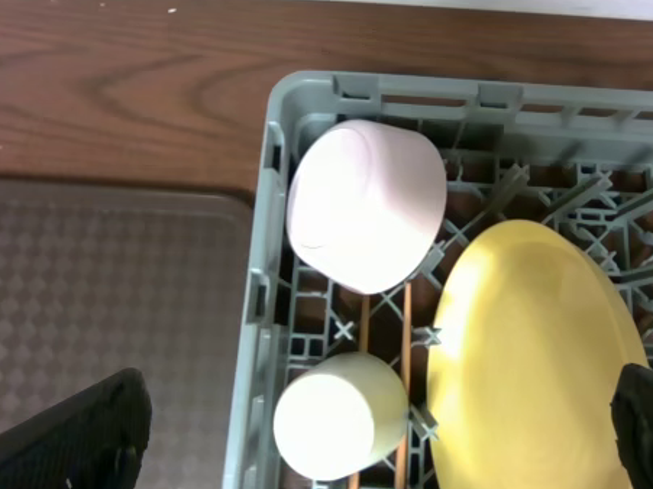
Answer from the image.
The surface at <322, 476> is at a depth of 25.4 cm.
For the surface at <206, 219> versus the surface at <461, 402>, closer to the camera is the surface at <461, 402>.
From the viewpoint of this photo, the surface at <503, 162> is 36.8 cm away.
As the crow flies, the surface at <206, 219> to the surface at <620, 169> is 34.0 cm.
